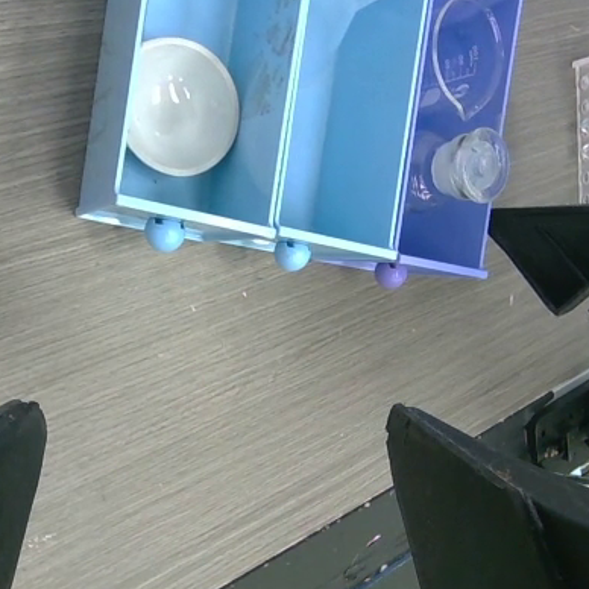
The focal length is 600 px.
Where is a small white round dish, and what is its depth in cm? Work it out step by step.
Pixel: (184, 126)
Edges: (177, 174), (193, 43)
Apparent size = √((193 − 177)² + (174 − 43)²) = 132 px
Physical size ≈ 6.4 cm
Depth = focal length × physical size ÷ apparent size = 600 × 6.4 ÷ 132 = 29.1 cm
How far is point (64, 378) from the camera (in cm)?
30.7
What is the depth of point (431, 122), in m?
0.339
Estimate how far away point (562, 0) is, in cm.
46.6
